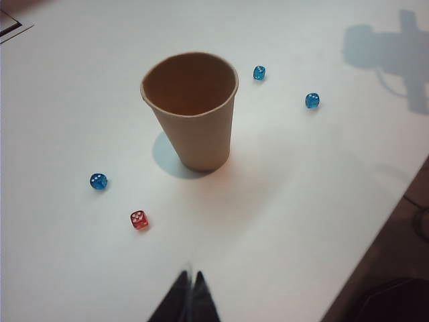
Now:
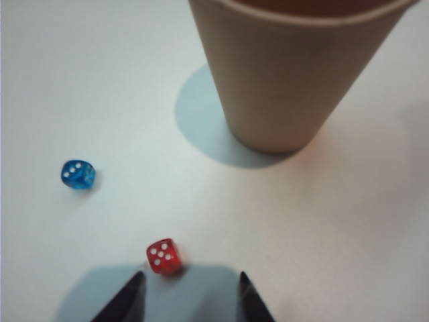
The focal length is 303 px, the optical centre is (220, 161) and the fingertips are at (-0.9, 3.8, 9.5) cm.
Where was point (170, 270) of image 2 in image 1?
[141, 225]
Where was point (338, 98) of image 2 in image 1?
[228, 138]
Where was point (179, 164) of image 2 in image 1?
[153, 177]
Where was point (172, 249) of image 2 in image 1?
[143, 215]
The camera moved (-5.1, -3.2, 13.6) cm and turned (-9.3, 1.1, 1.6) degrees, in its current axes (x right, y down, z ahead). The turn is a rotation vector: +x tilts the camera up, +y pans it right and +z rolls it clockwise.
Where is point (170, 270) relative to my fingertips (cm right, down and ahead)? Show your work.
In image 1: (141, 225)
Lens distortion: small
With the camera's turn undone = (141, 225) rotated by (9.3, -1.1, -1.6) degrees = (138, 177)
Disparity in y = 177 - 270 = -93 px
Pixels from centre = 177 - 161 = 16 px
Depth = (focal length * move down - pixels from centre * move ahead) / disparity = (303 * (-3.2) - 16 * 13.6) / (-93) = (-969.6 - 217.6) / (-93) = -1187.2 / (-93) = 12.8 cm
Right of the camera = (x - centre x) * depth / focal length = (170 - 220) * 12.8 / 303 = -2.1 cm
Down from the camera = (y - centre y) * depth / focal length = (270 - 161) * 12.8 / 303 = 4.6 cm
Offset = (right, down, depth) - fingertips = (-2.1, 4.6, 12.8) - (-0.9, 3.8, 9.5) = (-1.2, 0.8, 3.3) cm
If I closed now, would that point be between the fingertips? no
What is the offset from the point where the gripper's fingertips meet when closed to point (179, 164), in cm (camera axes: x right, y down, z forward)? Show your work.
In image 1: (153, 177)
Lens distortion: small
With the camera's turn undone = (153, 177) rotated by (9.3, -1.1, -1.6) degrees = (146, 130)
Disparity in y = 130 - 164 = -34 px
Pixels from centre = 130 - 161 = -31 px
Depth = (focal length * move down - pixels from centre * move ahead) / disparity = (303 * (-3.2) - (-31) * 13.6) / (-34) = (-969.6 - (-421.6)) / (-34) = -548 / (-34) = 16.1 cm
Right of the camera = (x - centre x) * depth / focal length = (179 - 220) * 16.1 / 303 = -2.2 cm
Down from the camera = (y - centre y) * depth / focal length = (164 - 161) * 16.1 / 303 = 0.2 cm
Offset = (right, down, depth) - fingertips = (-2.2, 0.2, 16.1) - (-0.9, 3.8, 9.5) = (-1.3, -3.6, 6.6) cm
If I closed now, would that point be between the fingertips? no
